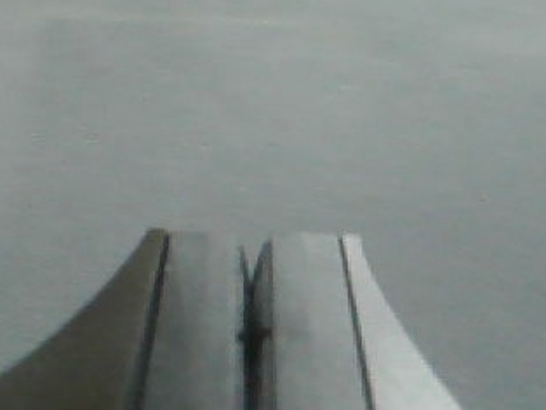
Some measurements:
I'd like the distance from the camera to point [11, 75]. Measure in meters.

Roughly 0.541 meters

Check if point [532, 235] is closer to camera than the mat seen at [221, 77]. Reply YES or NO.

YES

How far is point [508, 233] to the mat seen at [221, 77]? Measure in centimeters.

Roughly 23.1 centimeters

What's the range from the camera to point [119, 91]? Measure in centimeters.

Roughly 53.5 centimeters

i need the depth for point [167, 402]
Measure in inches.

Roughly 3.2 inches

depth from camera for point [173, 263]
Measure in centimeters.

Roughly 10.9 centimeters

